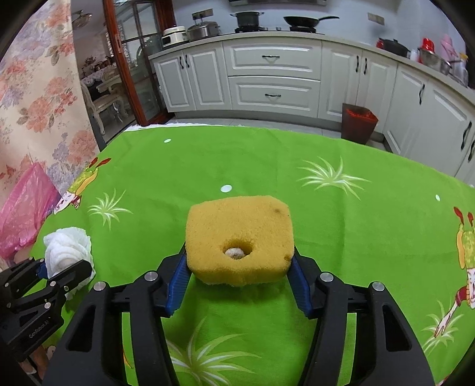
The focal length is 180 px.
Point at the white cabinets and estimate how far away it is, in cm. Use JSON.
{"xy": [273, 74], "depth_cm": 114.0}
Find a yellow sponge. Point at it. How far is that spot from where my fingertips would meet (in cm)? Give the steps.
Where the fingertips would meet: pixel (240, 246), depth ≈ 12.9 cm
Yellow sponge: pixel (237, 223), depth ≈ 10.9 cm
Forward = object depth - fingertip depth = 10.9 - 12.9 = -2.0 cm
Right of the fingertips ≈ -0.2 cm
Down from the fingertips ≈ -2.0 cm
Straight-line distance = √(forward² + right² + down²) = √((-2.0)² + (-0.2)² + (-2.0)²) = 2.8 cm
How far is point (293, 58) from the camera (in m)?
0.99
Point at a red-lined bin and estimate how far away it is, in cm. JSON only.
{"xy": [358, 121], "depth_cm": 94.2}
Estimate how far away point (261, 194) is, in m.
0.17
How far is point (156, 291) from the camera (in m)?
0.07
